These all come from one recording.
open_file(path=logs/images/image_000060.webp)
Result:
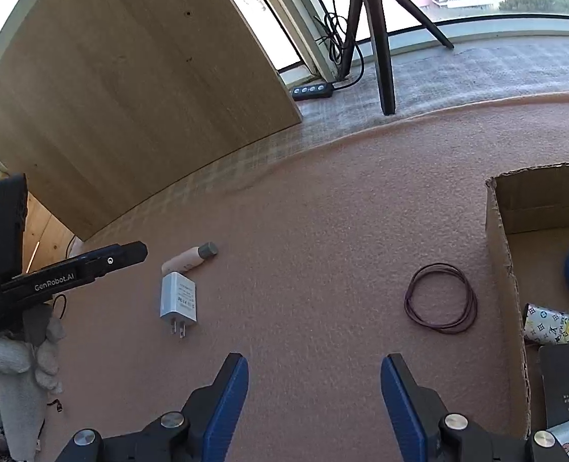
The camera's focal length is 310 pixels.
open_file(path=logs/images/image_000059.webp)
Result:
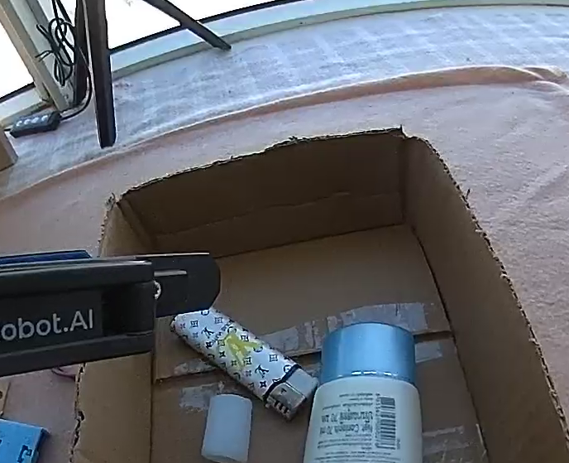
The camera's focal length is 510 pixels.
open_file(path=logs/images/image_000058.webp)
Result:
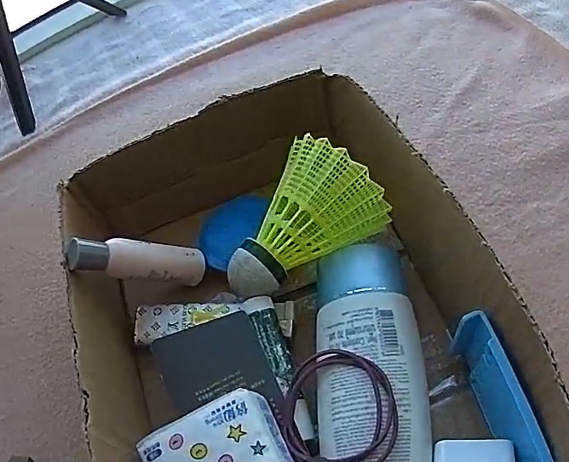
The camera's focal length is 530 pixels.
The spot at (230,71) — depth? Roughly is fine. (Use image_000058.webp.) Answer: 410 mm
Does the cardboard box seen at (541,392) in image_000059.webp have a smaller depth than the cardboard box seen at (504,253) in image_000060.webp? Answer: Nope
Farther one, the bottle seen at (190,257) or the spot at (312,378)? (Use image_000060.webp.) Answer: The bottle seen at (190,257)
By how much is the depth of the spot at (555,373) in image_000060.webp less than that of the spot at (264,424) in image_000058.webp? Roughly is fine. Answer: 82 mm
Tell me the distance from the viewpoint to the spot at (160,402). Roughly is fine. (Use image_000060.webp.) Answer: 266 mm
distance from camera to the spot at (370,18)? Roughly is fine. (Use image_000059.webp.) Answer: 558 mm
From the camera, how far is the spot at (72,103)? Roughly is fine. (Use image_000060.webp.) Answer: 372 mm
